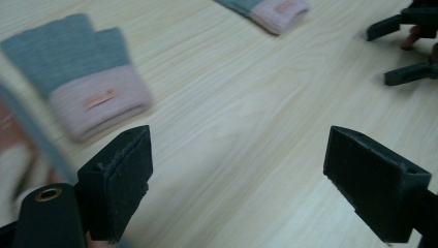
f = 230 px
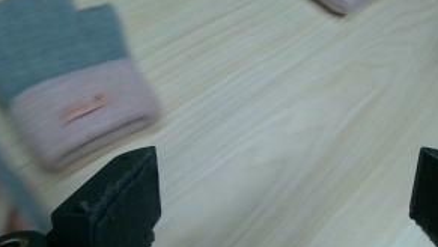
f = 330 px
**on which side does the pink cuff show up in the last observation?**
Left

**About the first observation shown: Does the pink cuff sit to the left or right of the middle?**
Left

